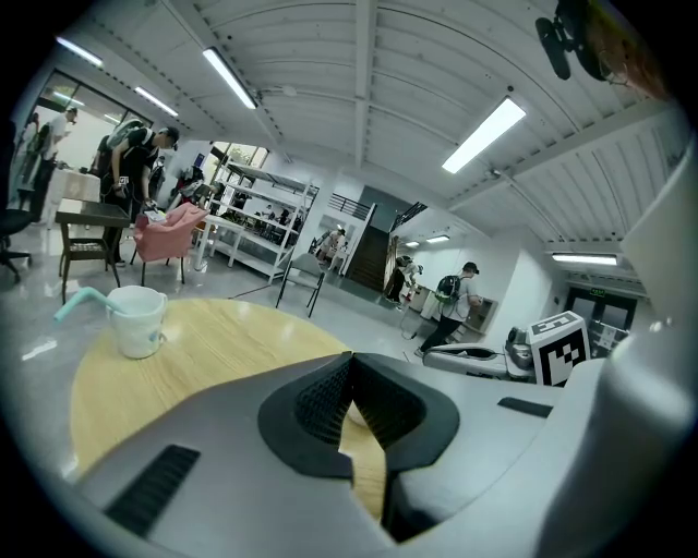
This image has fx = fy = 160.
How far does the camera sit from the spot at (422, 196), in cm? 306 centimeters
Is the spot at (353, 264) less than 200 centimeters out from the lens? no
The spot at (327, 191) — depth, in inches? 121 inches
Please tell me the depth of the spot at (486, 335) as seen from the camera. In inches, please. 95 inches
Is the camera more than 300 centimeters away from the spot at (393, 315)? yes
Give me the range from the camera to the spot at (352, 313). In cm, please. 317 centimeters
